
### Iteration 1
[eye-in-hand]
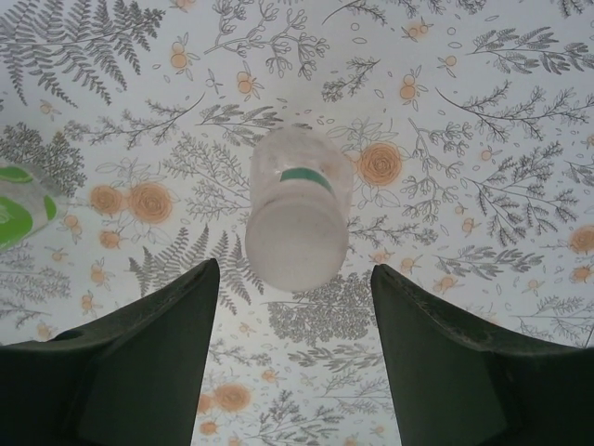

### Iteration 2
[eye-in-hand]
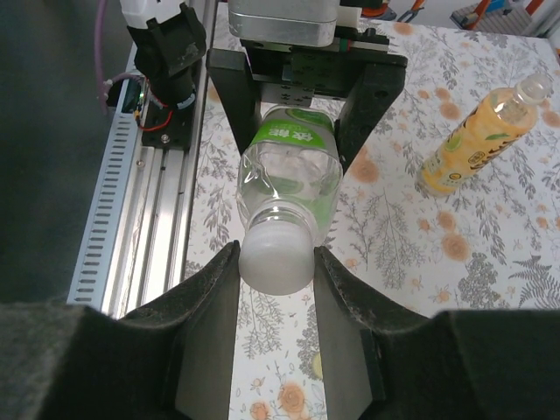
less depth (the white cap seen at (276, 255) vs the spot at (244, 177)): the white cap seen at (276, 255)
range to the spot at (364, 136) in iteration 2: 22 cm
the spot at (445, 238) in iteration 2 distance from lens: 50 cm
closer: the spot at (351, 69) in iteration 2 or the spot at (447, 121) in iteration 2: the spot at (351, 69) in iteration 2
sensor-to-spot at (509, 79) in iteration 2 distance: 67 cm
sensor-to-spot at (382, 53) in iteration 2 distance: 17 cm
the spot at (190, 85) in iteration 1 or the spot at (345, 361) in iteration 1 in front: the spot at (190, 85) in iteration 1
